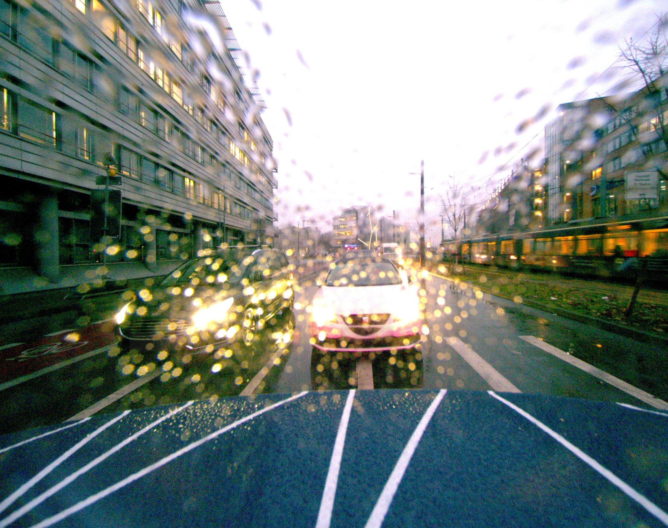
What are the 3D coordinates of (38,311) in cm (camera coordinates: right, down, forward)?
(-906, 145, 907)

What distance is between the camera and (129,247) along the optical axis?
57.0 ft

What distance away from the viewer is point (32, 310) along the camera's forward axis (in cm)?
926

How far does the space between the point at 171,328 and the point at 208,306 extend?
561mm

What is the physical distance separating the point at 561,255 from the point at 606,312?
1227 centimetres

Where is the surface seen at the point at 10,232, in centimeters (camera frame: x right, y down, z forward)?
(-1268, -127, 1155)

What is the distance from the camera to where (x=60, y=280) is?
12.4 meters

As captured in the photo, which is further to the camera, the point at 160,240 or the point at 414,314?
the point at 160,240

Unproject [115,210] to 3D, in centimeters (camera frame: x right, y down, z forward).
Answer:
(-872, -216, 1143)

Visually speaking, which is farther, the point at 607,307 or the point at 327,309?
the point at 607,307

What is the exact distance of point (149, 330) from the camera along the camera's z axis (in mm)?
3786

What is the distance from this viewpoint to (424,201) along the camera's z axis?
76.6ft

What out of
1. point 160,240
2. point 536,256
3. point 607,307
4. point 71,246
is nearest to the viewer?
point 607,307

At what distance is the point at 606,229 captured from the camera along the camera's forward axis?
12808 millimetres

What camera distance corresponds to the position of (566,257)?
15554mm

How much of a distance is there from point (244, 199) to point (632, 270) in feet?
111

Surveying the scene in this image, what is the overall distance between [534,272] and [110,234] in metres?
25.4

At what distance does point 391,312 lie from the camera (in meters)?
3.88

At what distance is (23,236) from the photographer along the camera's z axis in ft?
39.0

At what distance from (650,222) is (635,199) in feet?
40.0

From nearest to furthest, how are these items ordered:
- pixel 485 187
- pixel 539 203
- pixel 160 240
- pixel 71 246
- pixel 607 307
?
pixel 607 307 < pixel 71 246 < pixel 160 240 < pixel 485 187 < pixel 539 203

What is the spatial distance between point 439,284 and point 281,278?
8.43 metres

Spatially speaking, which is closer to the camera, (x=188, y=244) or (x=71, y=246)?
(x=71, y=246)
